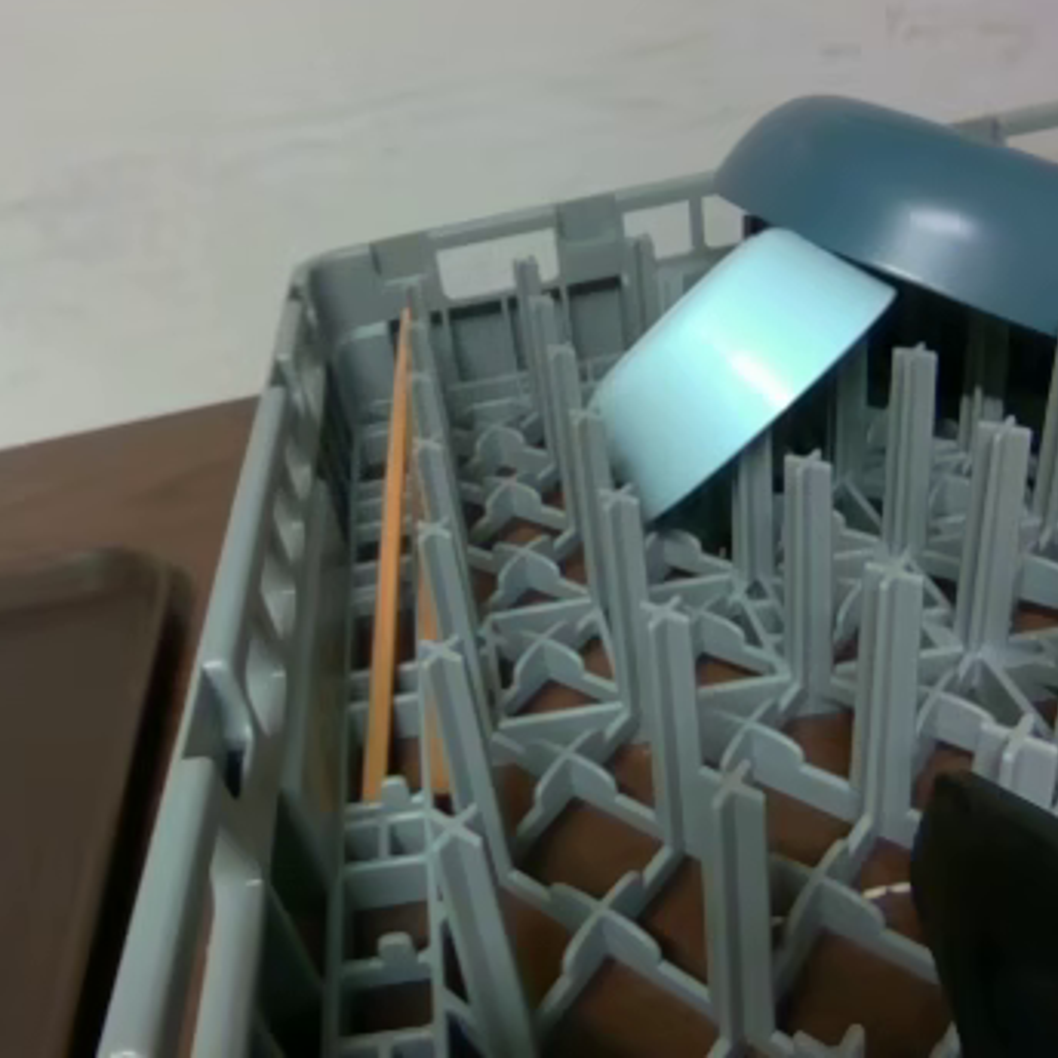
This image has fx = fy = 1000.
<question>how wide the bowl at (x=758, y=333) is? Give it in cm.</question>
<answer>The bowl at (x=758, y=333): about 5.1 centimetres.</answer>
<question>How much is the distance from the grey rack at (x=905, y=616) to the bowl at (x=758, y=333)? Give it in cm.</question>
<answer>Roughly 11.4 centimetres in a straight line.</answer>
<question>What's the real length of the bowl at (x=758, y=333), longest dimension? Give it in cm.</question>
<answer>Best guess, 9.9 centimetres.</answer>
